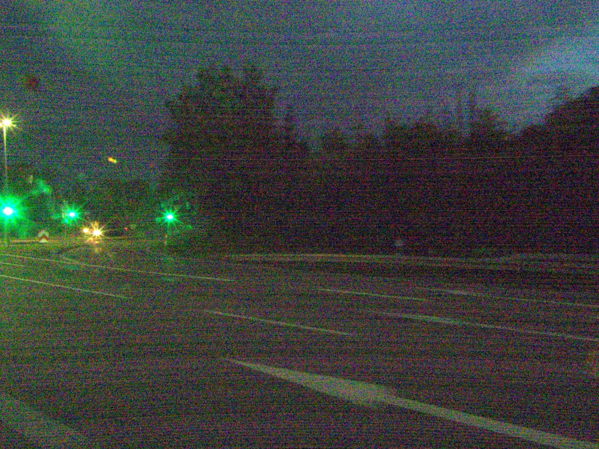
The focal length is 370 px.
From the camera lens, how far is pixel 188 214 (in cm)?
7835

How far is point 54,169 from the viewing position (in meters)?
63.9

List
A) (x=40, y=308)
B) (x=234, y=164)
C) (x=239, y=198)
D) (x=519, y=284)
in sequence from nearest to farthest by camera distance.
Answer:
(x=40, y=308), (x=519, y=284), (x=239, y=198), (x=234, y=164)

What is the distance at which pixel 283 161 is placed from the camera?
28089mm

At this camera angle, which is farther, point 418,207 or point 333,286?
point 418,207

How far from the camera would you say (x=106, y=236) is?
42.4 meters

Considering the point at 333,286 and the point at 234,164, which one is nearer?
the point at 333,286

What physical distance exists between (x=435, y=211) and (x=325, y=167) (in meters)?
7.08

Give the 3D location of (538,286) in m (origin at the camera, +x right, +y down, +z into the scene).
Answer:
(7.33, 1.82, 11.05)

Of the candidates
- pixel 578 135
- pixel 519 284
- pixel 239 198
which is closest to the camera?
pixel 519 284

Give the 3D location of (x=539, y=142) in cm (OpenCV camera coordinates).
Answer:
(1071, -351, 1617)

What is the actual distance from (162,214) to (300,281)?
63842mm

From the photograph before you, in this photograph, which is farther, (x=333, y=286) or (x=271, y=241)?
(x=271, y=241)

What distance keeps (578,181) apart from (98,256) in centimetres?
2266

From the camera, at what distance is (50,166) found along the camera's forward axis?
64116mm

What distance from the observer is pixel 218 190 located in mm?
30638

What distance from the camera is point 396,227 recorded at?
18056mm

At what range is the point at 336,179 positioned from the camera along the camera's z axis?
20.3m

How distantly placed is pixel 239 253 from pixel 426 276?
13261 mm

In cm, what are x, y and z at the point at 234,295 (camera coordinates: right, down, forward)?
(-157, 165, 890)

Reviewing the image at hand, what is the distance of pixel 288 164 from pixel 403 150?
13.8 metres

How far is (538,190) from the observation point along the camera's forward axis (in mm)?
13942

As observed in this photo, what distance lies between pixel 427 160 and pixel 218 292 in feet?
36.5
